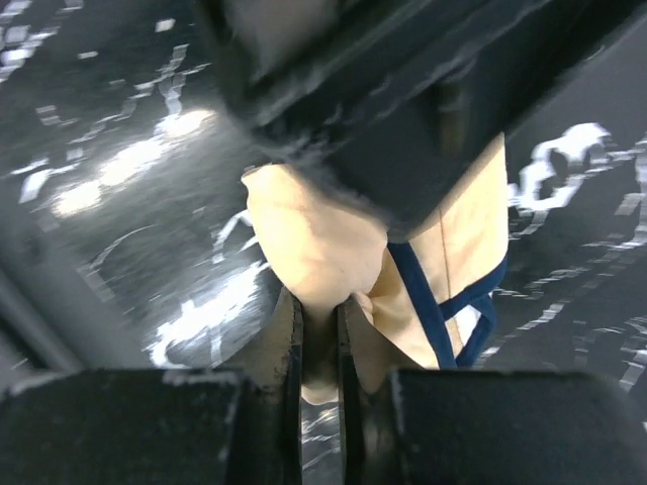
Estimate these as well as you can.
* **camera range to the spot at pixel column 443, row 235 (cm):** 14.9
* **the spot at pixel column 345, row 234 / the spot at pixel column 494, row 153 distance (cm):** 7.3
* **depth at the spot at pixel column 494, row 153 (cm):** 15.0
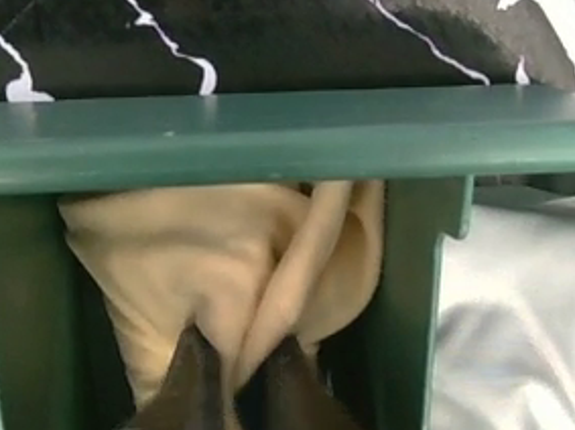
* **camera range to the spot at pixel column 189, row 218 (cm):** 13.1
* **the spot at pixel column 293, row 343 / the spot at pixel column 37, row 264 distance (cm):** 4.5
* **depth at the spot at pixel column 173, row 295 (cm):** 13.3
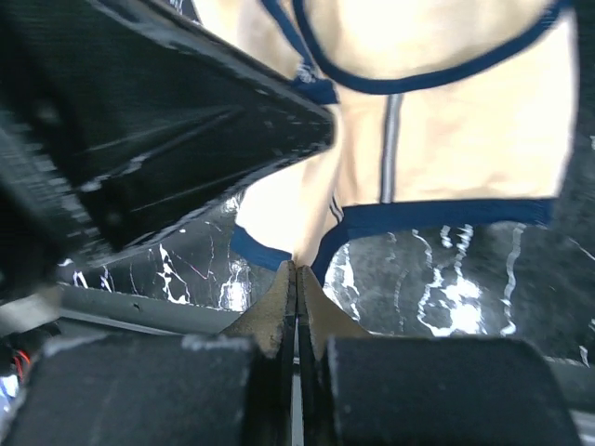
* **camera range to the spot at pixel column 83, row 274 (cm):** 35.8
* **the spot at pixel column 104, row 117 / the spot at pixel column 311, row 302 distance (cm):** 7.0
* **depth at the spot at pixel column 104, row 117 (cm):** 8.5
